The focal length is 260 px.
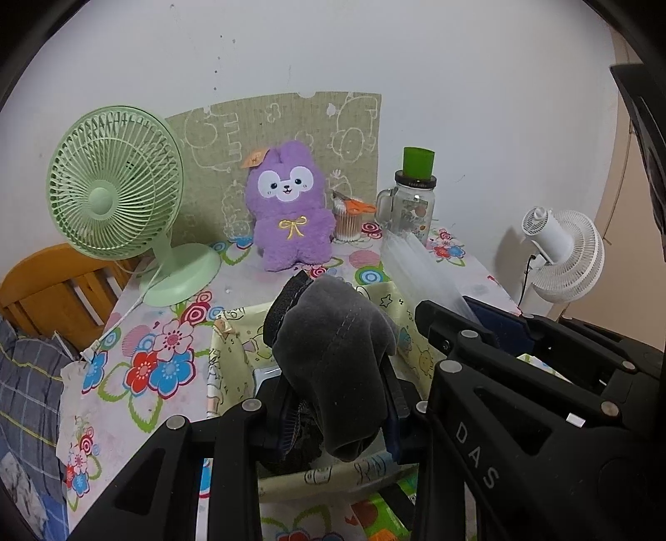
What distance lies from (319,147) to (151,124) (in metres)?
0.31

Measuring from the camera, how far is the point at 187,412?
23.0 centimetres

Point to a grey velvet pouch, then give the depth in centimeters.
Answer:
(333, 354), 8.3 centimeters

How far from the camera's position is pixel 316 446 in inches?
7.29

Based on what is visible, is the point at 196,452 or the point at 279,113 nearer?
the point at 196,452

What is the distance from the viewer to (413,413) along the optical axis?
69 mm

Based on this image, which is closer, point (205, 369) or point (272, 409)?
point (272, 409)

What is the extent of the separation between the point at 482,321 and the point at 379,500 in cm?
16.1

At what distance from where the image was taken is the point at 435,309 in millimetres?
114

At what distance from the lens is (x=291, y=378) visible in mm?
85

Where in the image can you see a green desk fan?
(113, 200)

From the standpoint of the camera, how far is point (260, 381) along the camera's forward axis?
0.836 feet

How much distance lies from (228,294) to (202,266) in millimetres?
83

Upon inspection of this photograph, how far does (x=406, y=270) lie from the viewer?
6.05 inches

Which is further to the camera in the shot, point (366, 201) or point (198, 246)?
point (366, 201)

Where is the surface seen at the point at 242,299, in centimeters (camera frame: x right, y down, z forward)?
(-14.1, 1.2, 37.0)

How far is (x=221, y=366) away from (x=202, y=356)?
0.14 metres

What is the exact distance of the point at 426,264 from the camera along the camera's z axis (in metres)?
0.15

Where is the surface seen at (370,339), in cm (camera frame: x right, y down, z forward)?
(1.3, 1.8, 9.2)
